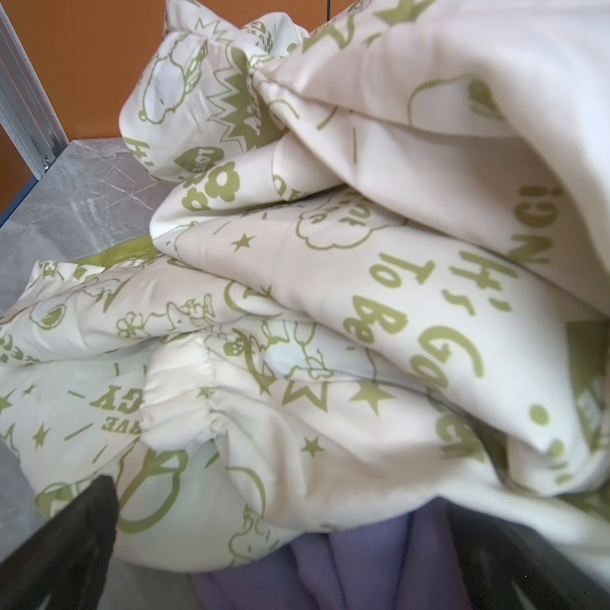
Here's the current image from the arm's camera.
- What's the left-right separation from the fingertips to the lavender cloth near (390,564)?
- right by 3.2 cm
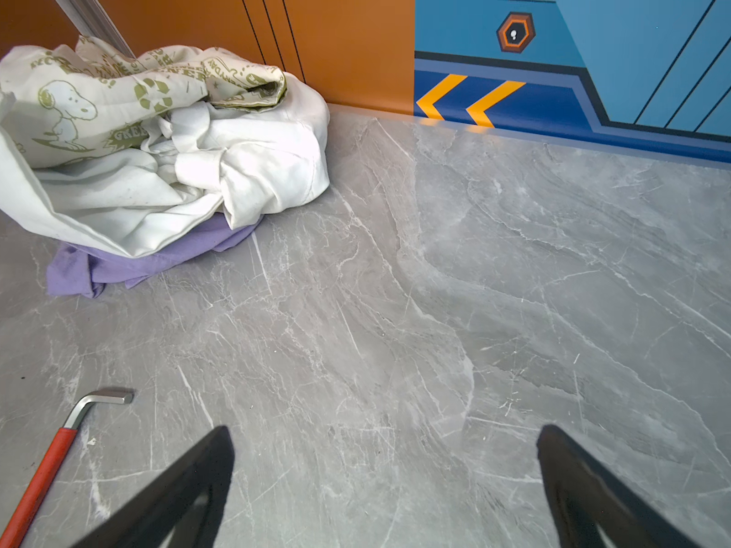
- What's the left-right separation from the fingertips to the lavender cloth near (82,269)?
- left by 34.8 cm
